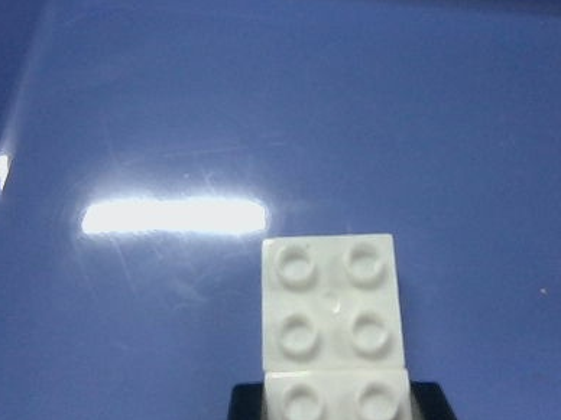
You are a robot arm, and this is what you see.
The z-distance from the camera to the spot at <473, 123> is 19.6 cm.
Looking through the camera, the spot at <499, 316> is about 17.4 cm away.
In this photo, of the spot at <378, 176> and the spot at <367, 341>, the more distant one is the spot at <378, 176>.
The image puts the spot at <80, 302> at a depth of 18.1 cm.
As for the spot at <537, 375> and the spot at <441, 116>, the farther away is the spot at <441, 116>.
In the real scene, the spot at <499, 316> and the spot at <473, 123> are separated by 5.7 cm, point to point.
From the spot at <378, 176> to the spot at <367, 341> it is 5.5 cm.
